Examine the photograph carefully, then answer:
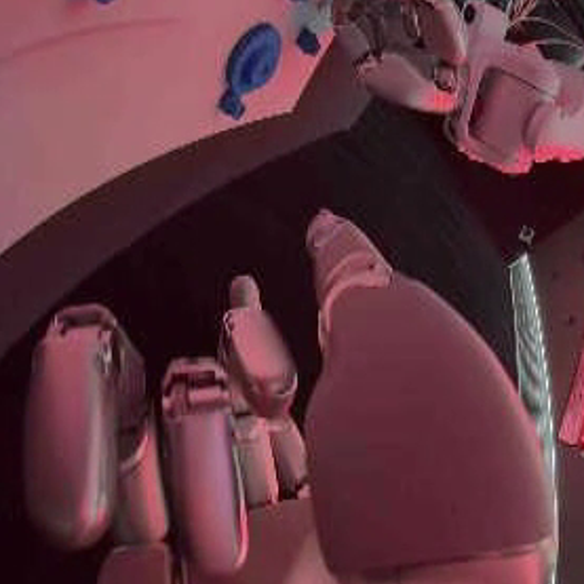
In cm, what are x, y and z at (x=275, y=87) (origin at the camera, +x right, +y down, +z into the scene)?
(-2.4, -20.0, 32.1)

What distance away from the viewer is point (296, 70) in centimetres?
32.4

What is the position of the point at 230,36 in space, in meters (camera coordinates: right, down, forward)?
(-0.053, -0.168, 0.202)

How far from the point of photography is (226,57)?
0.715ft

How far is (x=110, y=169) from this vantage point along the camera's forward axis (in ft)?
0.657

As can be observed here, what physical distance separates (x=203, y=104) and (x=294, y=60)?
5.05 inches

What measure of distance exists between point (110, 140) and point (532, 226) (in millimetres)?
2988

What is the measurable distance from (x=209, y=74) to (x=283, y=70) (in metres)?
0.118

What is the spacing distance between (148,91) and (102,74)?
45 mm

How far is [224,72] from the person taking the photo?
231 mm

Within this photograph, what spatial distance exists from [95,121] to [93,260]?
0.478ft

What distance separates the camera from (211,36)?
187mm

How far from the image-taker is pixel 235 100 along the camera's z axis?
25.6cm

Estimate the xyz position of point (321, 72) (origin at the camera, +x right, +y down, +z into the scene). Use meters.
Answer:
(0.038, -0.263, 0.384)

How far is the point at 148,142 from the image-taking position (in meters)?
0.218

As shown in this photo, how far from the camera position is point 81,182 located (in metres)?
0.180

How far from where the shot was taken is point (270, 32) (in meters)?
0.219
